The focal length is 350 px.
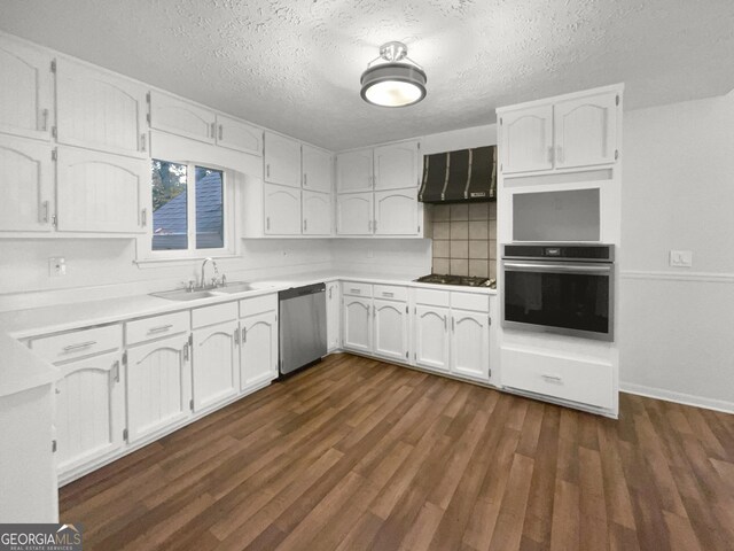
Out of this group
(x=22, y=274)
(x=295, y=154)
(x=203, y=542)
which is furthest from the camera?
(x=295, y=154)

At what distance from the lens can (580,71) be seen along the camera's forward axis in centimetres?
228

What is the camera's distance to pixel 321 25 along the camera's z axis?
70.6 inches

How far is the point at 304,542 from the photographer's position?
1.52 metres

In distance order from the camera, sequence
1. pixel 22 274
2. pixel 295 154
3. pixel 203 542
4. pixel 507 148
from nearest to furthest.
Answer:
pixel 203 542, pixel 22 274, pixel 507 148, pixel 295 154

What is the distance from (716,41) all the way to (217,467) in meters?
3.73

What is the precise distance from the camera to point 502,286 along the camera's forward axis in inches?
116

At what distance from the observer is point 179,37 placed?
188 centimetres

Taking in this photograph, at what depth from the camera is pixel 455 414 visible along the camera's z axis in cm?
265

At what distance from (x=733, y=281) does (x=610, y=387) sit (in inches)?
50.2

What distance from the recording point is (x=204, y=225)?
326 cm

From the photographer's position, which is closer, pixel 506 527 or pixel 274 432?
pixel 506 527

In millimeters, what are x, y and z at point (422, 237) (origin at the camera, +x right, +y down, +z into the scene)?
(599, -414, 3723)

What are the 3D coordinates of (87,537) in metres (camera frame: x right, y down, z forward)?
(-1.24, 1.16, 1.54)

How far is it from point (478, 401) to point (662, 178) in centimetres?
237

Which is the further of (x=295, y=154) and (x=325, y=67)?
(x=295, y=154)

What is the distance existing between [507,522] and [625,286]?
2.35m

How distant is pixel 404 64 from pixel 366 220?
7.20 ft

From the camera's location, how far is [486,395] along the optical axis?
298cm

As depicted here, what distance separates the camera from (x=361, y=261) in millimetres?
4531

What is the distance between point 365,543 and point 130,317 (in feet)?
5.82

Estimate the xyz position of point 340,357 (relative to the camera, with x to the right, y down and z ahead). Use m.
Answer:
(-0.31, 0.93, 3.92)

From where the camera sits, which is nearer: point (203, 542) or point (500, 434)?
point (203, 542)
